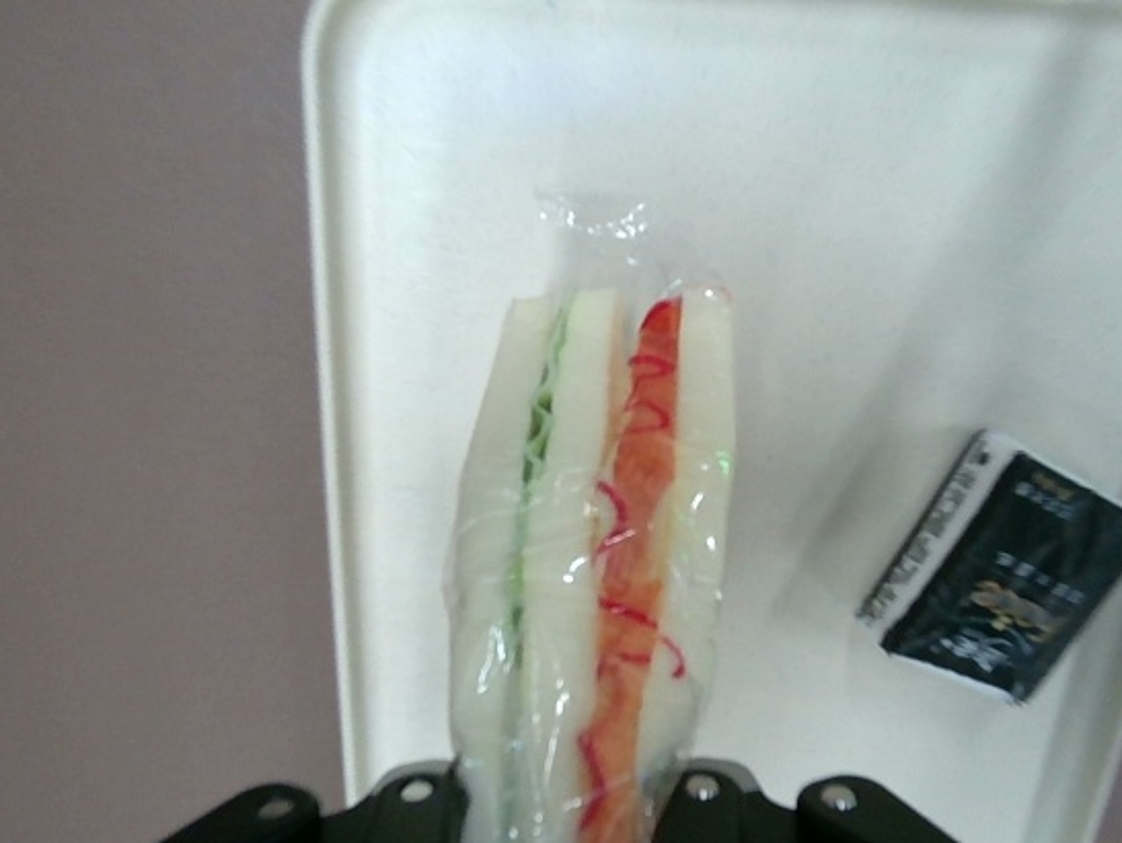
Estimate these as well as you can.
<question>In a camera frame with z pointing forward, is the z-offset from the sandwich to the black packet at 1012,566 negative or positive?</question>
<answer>positive</answer>
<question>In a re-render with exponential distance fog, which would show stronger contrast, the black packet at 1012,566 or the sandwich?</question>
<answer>the sandwich</answer>
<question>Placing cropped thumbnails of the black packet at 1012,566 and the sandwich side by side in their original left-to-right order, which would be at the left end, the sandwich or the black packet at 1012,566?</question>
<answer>the sandwich</answer>
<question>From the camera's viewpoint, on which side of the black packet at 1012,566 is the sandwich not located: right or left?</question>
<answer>right</answer>
